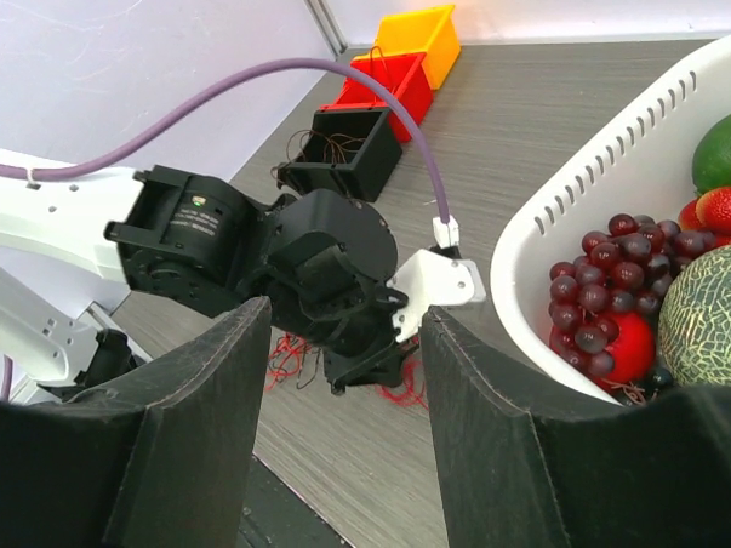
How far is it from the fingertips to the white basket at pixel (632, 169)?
About 13.5 inches.
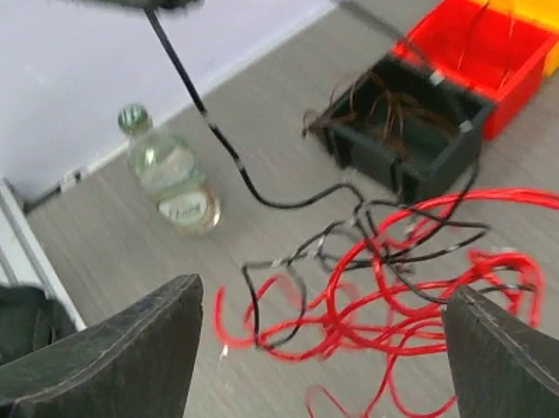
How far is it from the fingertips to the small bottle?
About 16.3 inches.
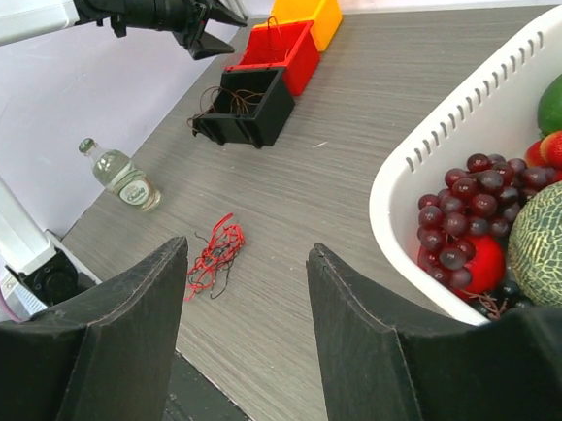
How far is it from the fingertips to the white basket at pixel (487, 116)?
About 13.3 inches.
